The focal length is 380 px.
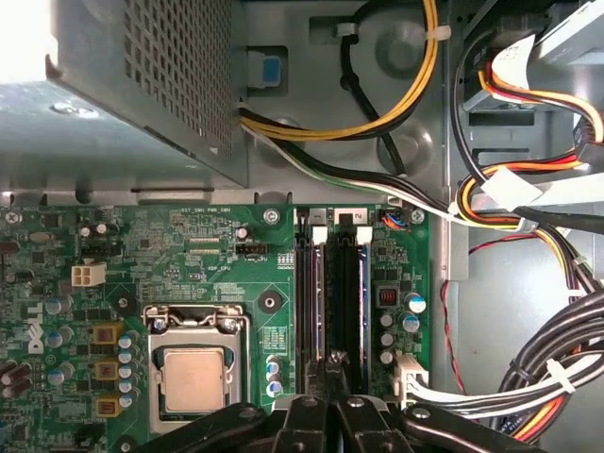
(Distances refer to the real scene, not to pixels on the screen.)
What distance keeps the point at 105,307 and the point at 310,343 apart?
0.107m

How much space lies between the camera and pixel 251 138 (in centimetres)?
19.5

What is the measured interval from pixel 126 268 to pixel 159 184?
0.051m

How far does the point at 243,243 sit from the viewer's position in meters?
0.187

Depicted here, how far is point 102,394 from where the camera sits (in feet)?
0.621

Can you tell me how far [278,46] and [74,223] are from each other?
0.459 feet

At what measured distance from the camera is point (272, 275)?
18.8 cm

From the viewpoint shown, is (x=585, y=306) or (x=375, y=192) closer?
(x=585, y=306)

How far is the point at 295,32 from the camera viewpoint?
196mm

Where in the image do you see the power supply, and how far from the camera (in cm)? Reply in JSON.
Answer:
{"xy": [142, 75], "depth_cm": 7.2}

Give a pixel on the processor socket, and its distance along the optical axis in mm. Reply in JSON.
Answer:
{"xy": [192, 377], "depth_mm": 184}

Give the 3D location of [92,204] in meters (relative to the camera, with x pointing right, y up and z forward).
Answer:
(-0.108, 0.014, 0.193)

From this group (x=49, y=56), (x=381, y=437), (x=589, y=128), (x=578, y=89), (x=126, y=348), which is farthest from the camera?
(x=126, y=348)

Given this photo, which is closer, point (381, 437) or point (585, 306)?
point (381, 437)

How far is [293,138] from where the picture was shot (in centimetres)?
16.5

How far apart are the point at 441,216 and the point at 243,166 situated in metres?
0.103

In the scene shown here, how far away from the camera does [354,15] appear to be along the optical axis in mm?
193

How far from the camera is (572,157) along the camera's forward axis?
0.118 m

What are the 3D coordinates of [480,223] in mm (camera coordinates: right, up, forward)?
(81, 4, 167)
